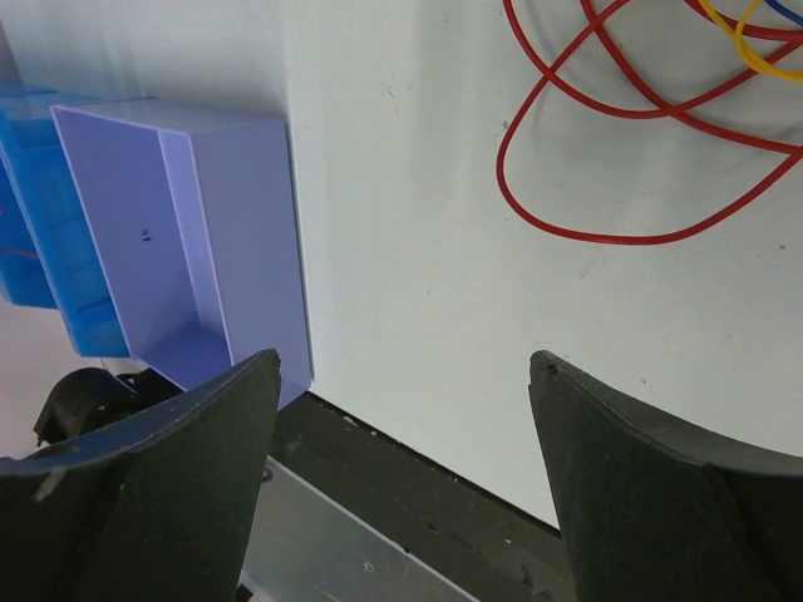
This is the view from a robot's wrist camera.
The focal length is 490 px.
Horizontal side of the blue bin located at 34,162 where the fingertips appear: right
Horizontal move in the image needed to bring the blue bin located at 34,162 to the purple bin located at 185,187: right.
